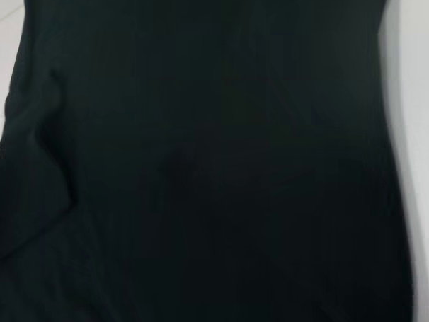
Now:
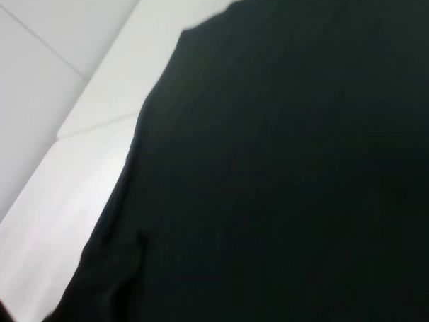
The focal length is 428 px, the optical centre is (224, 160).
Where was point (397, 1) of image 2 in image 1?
out of view
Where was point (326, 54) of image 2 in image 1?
out of view
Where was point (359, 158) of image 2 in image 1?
[304, 10]
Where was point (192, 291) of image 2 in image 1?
[140, 210]
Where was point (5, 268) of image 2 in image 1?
out of view
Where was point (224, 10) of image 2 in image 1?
out of view
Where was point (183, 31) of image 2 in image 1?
out of view
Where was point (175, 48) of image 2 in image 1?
out of view
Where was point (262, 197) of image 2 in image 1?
[196, 85]
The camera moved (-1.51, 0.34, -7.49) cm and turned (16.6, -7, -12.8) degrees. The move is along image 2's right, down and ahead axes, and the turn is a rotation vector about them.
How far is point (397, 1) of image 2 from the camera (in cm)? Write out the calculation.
Match in image 1: out of view, so can't triangulate
Estimated depth ≈ 43.9 cm
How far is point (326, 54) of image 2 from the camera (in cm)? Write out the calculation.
Match in image 1: out of view, so can't triangulate
Estimated depth ≈ 46.4 cm
